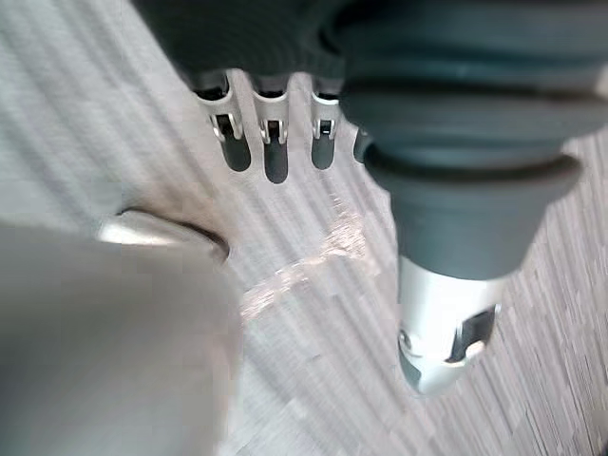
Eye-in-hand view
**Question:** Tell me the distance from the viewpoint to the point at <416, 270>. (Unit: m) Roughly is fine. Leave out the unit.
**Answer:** 0.07

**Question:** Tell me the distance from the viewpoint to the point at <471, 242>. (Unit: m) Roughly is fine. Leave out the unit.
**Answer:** 0.06

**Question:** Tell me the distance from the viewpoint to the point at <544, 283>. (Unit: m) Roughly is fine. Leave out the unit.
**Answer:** 1.09

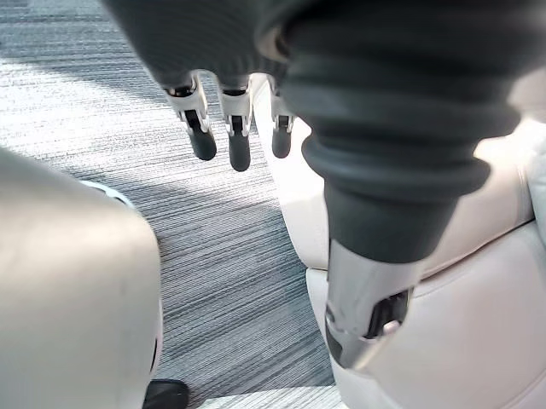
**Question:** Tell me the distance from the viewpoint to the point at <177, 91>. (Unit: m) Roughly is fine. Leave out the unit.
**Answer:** 0.12

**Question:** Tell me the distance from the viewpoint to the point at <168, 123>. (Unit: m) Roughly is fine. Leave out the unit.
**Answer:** 0.57

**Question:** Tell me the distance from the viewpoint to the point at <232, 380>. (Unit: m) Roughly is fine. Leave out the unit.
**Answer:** 0.58

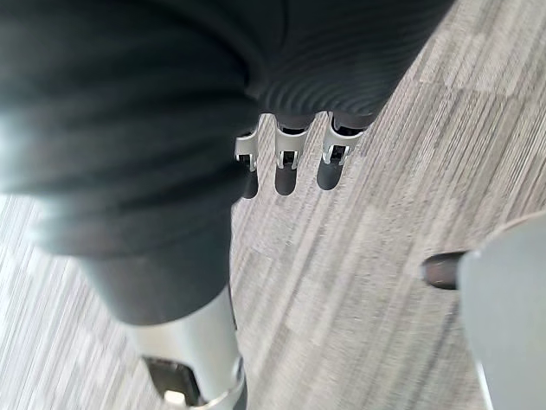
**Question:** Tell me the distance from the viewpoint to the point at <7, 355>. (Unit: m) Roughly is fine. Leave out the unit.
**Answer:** 0.99

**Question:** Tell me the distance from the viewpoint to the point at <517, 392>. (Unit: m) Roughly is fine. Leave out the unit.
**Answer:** 0.12

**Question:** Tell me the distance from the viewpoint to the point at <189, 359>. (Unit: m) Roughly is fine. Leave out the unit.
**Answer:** 0.06

